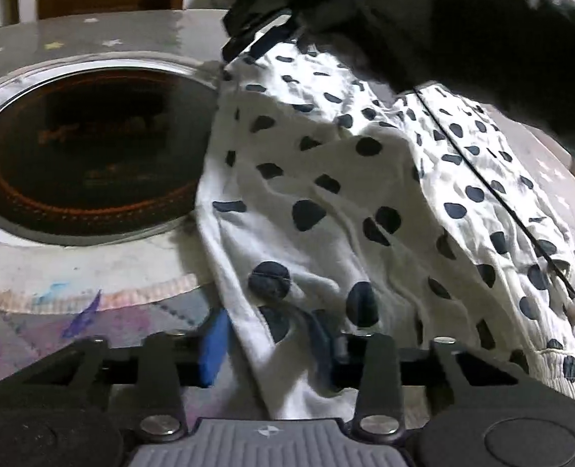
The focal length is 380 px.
Of point (x=48, y=1) and point (x=6, y=247), the more remote from the camera is point (x=48, y=1).
Of point (x=113, y=101) and point (x=280, y=360), the more remote from the camera is point (x=113, y=101).
Of point (x=495, y=330) and point (x=514, y=277), the more remote from the camera is point (x=514, y=277).
From the lens, point (x=507, y=272) is about 23.4cm away.
